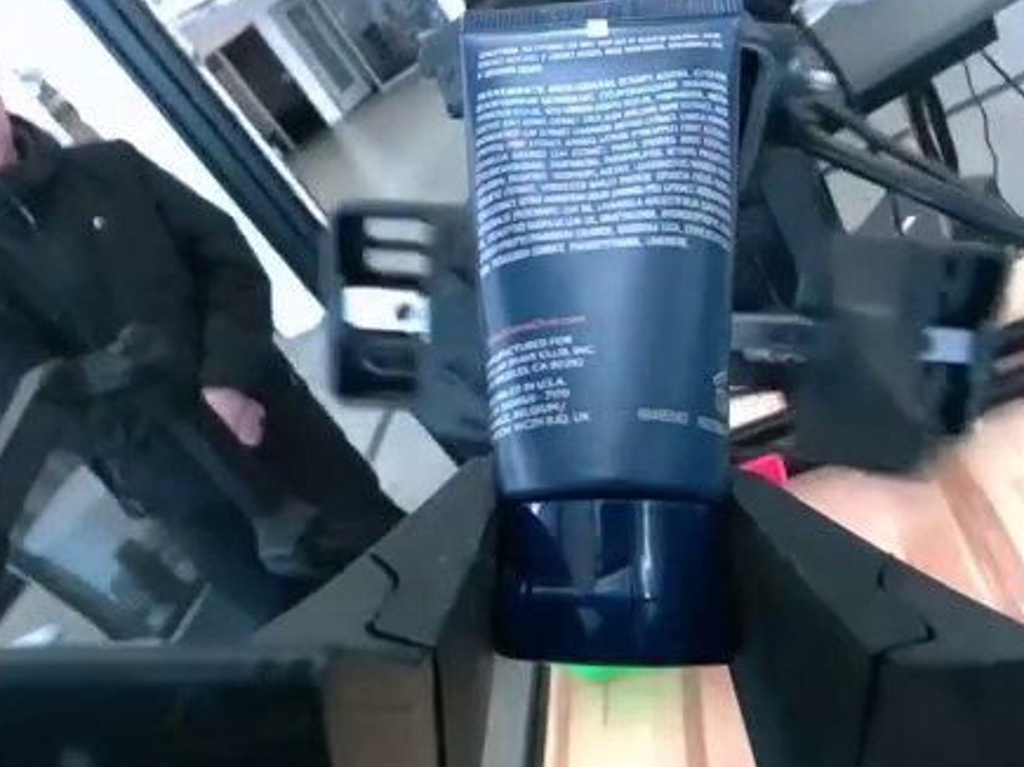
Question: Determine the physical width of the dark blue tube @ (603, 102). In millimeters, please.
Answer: 32 millimeters.

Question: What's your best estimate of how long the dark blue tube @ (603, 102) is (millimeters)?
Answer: 89 millimeters.

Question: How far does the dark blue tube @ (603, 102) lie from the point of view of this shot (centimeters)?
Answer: 10.5 centimeters.

